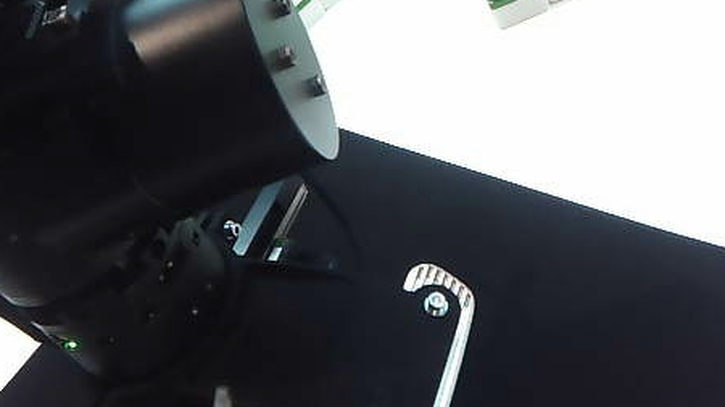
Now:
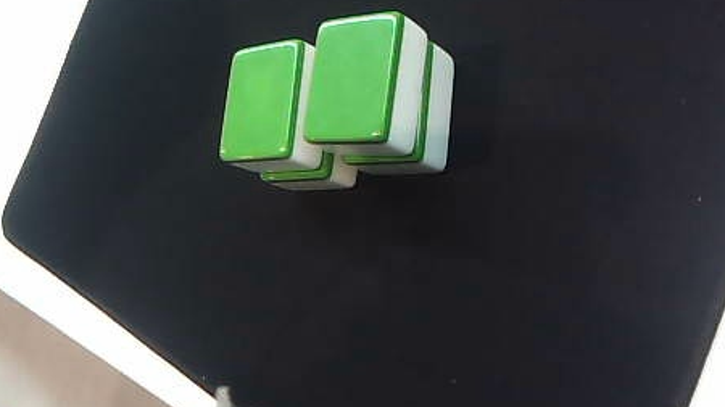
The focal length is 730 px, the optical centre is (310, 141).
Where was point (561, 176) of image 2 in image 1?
out of view
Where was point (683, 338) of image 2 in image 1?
out of view
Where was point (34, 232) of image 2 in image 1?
out of view
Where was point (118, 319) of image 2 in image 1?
out of view
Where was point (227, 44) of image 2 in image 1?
hidden
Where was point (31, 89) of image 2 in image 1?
hidden
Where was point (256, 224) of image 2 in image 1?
out of view
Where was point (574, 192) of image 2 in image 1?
out of view
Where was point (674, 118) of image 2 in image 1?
out of view
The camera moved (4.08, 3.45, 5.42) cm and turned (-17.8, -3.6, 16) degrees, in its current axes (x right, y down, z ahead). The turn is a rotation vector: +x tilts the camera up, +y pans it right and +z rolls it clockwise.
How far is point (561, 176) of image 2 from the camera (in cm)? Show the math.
Same point in image 1: out of view, so can't triangulate
Estimated depth ≈ 23.5 cm
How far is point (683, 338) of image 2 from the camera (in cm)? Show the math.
Same point in image 1: out of view, so can't triangulate
Estimated depth ≈ 20.3 cm
